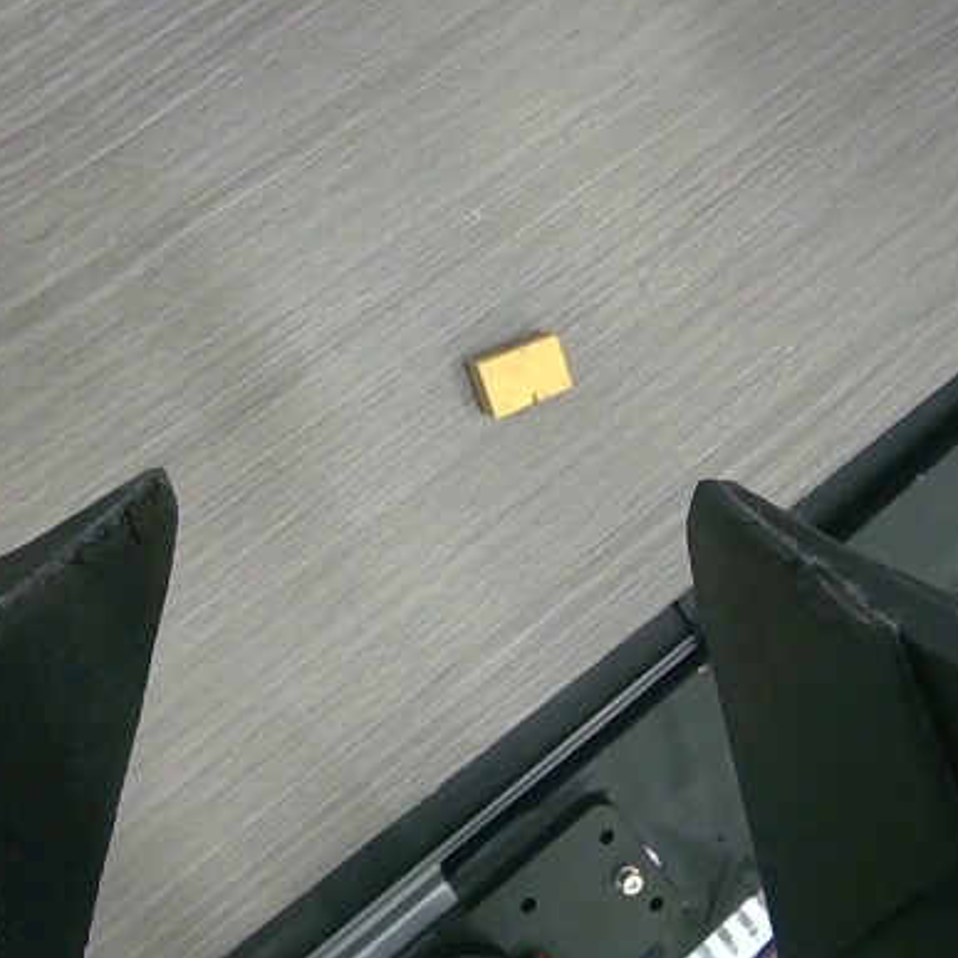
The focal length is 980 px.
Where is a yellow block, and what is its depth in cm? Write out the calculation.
Position in the image: (518, 377)
Endpoints: (475, 392), (566, 360)
Size in the image = √((566 − 475)² + (392 − 360)²) = 96 px
Physical size ≈ 3.6 cm
Depth = focal length × physical size ÷ size in the image = 980 × 3.6 ÷ 96 = 36.8 cm
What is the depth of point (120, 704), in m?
0.120
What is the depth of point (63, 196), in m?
0.315
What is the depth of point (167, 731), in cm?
34.0
